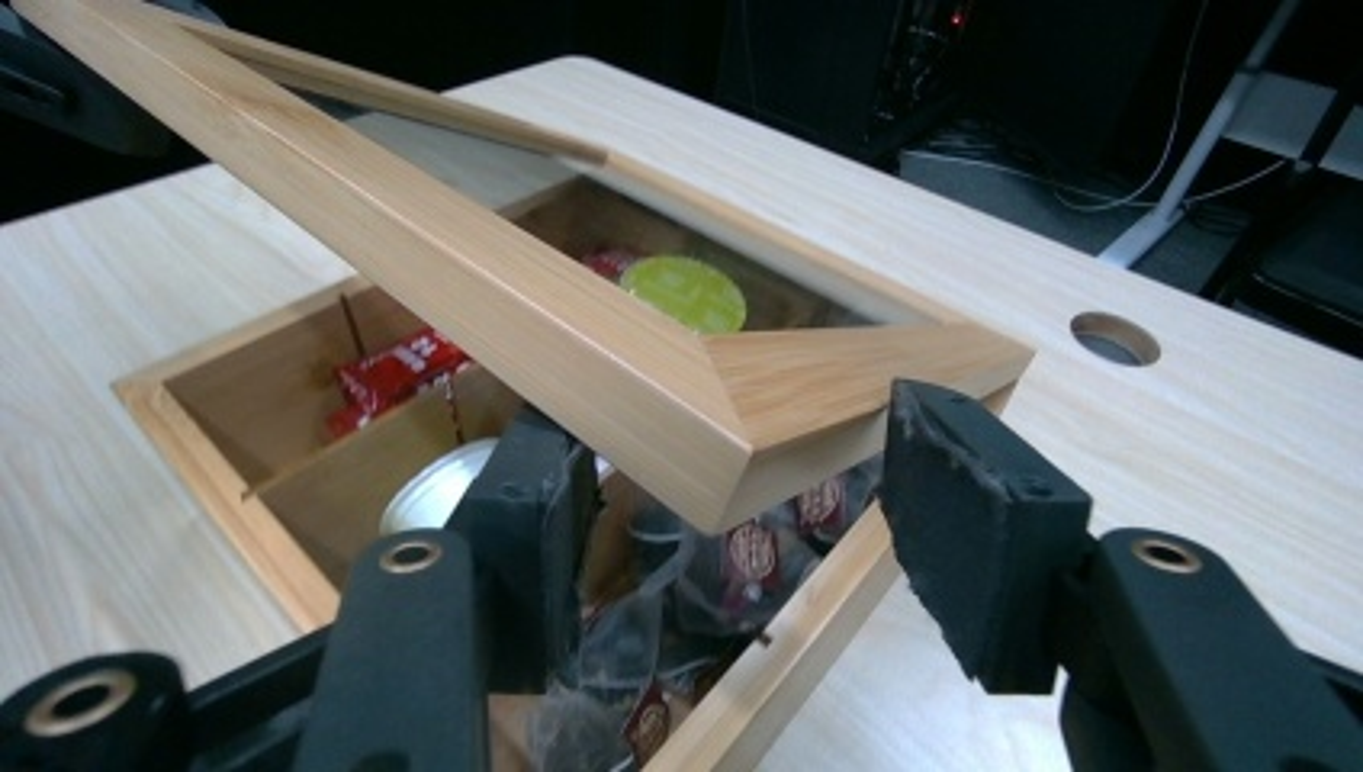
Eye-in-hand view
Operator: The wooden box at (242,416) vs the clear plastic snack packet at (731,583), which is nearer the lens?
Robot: Looks like the clear plastic snack packet.
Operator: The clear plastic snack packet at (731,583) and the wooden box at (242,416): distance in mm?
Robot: Straight line: 198 millimetres.
